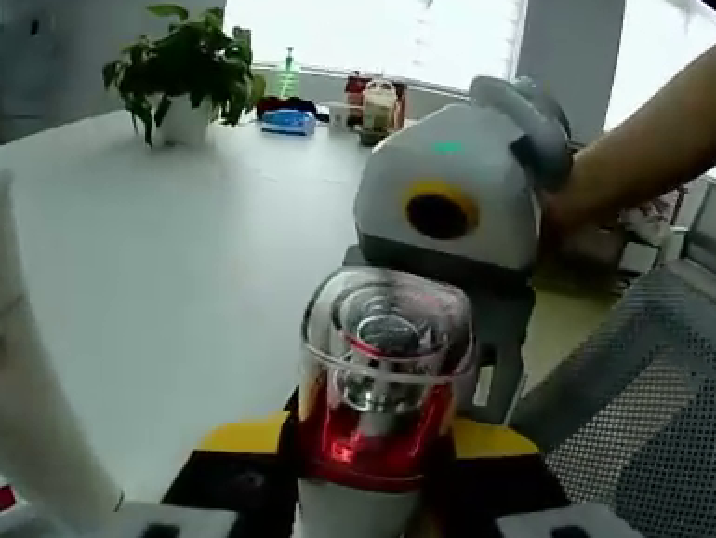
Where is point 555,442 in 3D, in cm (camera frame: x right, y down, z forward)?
(13.1, 11.9, 22.2)

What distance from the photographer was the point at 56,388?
4.15 inches

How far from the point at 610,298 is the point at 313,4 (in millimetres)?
2562

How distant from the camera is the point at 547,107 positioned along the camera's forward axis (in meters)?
0.130

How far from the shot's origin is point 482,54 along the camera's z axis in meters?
1.975

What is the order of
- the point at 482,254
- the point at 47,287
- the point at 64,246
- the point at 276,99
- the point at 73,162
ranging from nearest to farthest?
the point at 482,254 → the point at 47,287 → the point at 64,246 → the point at 73,162 → the point at 276,99

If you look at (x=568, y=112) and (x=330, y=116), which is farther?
(x=568, y=112)

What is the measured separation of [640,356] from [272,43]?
96.54 inches

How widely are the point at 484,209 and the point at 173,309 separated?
29.6cm

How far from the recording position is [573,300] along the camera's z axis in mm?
2036

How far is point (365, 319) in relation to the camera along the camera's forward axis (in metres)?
0.090

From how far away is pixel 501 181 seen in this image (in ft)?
0.395

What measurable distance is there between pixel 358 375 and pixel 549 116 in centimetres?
11.7

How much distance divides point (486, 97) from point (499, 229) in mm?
59

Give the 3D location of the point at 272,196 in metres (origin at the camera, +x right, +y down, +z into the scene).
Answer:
(-0.137, -0.115, 0.608)

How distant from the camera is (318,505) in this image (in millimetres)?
101

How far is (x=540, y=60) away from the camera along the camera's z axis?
187.4 centimetres

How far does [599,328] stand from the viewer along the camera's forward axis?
21.6cm

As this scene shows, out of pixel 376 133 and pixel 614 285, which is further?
pixel 614 285

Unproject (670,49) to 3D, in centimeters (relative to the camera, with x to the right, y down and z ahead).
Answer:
(210.1, -142.5, 168.0)

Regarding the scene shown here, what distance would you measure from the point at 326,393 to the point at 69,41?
3323 millimetres

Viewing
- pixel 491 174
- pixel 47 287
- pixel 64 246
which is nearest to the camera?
pixel 491 174

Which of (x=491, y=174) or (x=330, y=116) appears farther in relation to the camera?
(x=330, y=116)
